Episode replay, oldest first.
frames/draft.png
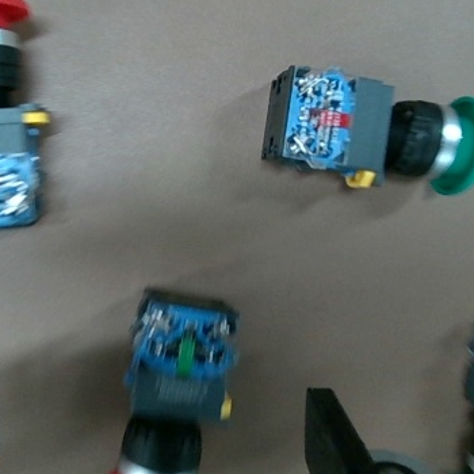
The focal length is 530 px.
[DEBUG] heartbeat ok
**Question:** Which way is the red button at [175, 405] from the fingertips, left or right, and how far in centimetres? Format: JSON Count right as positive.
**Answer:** {"right_cm": 0.7}

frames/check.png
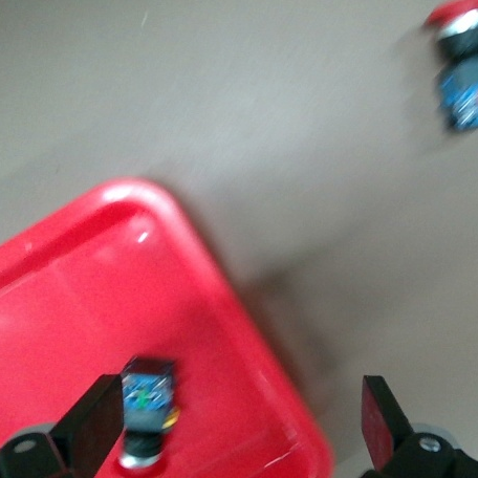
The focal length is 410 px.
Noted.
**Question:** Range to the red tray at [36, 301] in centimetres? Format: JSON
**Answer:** {"estimate_cm": 29.3}

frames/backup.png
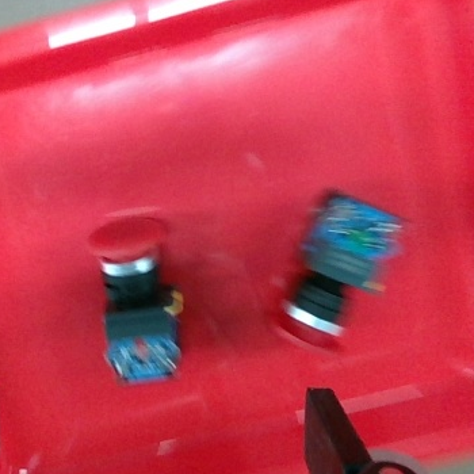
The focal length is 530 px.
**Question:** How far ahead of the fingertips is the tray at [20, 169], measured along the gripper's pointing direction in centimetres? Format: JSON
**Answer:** {"estimate_cm": 12.0}

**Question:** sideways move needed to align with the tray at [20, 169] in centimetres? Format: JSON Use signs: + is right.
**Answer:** {"right_cm": -7.7}

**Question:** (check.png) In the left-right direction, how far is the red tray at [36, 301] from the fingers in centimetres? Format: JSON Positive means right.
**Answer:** {"right_cm": -15.9}

